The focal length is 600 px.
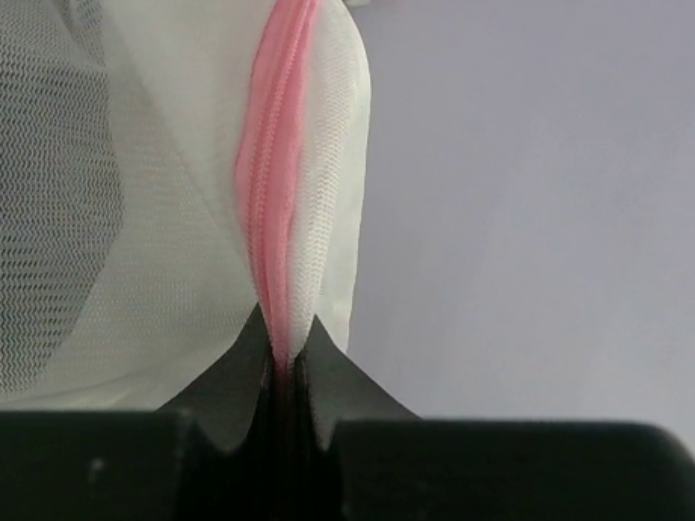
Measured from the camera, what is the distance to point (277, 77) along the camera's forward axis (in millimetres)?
114

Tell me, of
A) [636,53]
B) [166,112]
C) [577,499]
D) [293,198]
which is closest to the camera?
[577,499]

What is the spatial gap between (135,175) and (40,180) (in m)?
0.02

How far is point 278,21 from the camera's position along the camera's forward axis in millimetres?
120

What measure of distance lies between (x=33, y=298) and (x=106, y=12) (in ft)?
0.25

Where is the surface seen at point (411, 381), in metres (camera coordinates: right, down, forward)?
(0.084, 0.160, 0.803)

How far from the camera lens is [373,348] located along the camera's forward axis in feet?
2.63

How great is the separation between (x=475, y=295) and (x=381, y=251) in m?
0.13

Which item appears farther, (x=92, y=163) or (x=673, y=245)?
(x=673, y=245)

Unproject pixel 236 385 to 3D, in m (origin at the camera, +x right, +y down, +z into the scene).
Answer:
(-0.017, 0.019, 0.091)

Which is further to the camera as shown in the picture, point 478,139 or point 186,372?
point 478,139

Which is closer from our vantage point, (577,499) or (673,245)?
(577,499)

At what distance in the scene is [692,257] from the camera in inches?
30.07

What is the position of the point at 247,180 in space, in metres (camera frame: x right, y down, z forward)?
(-0.019, -0.015, 0.112)

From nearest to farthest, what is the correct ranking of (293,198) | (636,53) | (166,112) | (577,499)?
(577,499), (293,198), (166,112), (636,53)

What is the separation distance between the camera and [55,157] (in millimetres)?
143

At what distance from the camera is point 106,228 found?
150 mm

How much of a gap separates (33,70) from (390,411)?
124 millimetres

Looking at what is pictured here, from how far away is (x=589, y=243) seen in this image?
0.77m

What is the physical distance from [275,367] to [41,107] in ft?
0.31

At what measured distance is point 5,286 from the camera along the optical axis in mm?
135

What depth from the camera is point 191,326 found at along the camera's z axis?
5.94 inches

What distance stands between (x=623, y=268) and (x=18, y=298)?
2.496 ft
